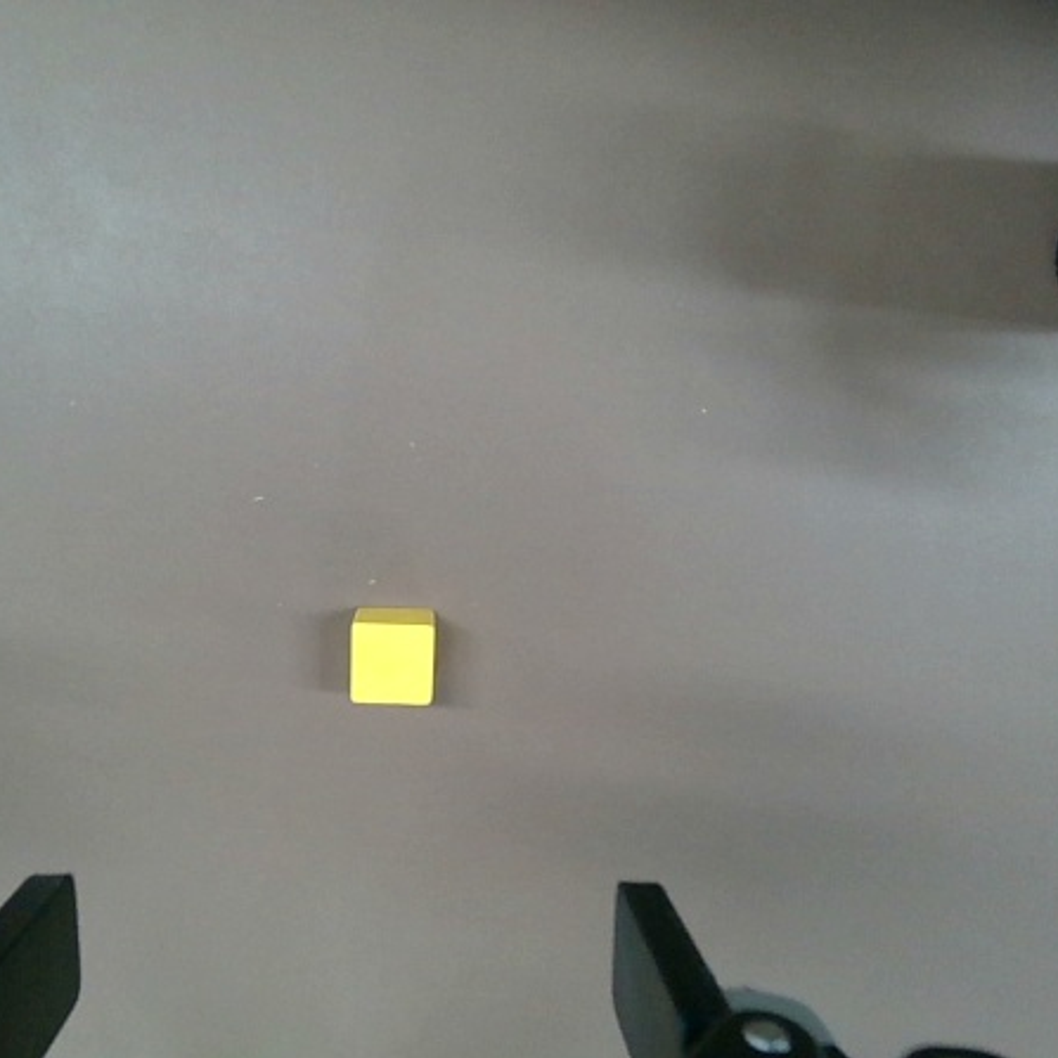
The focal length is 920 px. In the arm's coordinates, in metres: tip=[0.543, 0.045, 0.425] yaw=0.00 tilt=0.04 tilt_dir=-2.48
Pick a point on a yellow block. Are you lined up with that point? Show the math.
Yellow block: pixel (391, 637)
Spot straight below the gripper: (411, 571)
Gap right in the image ≈ -0.011 m
Gap up in the image ≈ -0.033 m
Image right, in the arm's axes = (cos(yaw), sin(yaw)) = (cos(0.00), sin(0.00)) = (1.000, 0.000)
Image up, in the arm's axes = (-sin(yaw), cos(yaw)) = (0.000, 1.000)
Move = gap right * image right + gap up * image up = -0.011 * (1.000, 0.000) + (-0.033) * (0.000, 1.000) = (-0.011, -0.033) m
Goal = tip + move = (0.543, 0.045) + (-0.011, -0.033) = (0.532, 0.012) m
Distance to move = sqrt((-0.011)^2 + (-0.033)^2) = 0.035 m
Lined up (within 0.02 m)? 0.035 >= 0.02, so no
